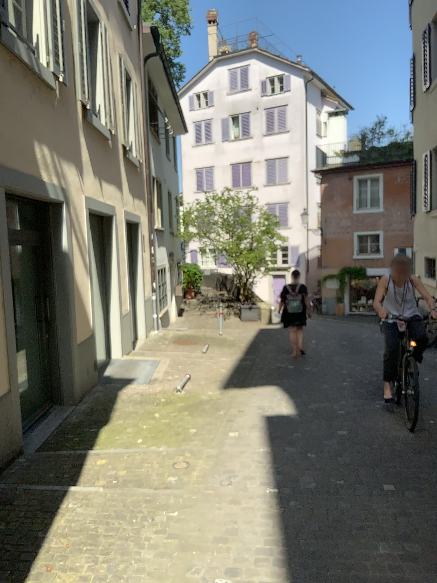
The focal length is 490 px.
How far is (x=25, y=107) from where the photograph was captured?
4.72 m

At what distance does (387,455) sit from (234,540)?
5.82 feet

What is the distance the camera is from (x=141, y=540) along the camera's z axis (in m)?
2.76

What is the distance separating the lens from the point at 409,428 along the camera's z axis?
15.3 feet

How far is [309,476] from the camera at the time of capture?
11.8 feet

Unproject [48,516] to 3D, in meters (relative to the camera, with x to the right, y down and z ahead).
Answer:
(-1.05, 1.39, 2.99)

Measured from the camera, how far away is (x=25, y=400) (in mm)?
4754

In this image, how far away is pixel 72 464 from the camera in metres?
3.99

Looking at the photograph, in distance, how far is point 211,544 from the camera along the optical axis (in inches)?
106

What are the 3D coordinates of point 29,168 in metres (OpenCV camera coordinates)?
(-1.84, -1.18, 4.76)

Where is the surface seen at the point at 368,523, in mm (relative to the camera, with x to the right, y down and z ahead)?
(874, 1369, 2873)

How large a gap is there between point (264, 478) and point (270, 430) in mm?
1163

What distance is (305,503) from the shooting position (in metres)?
3.14

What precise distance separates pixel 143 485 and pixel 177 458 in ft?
1.94

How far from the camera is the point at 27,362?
4.80 m
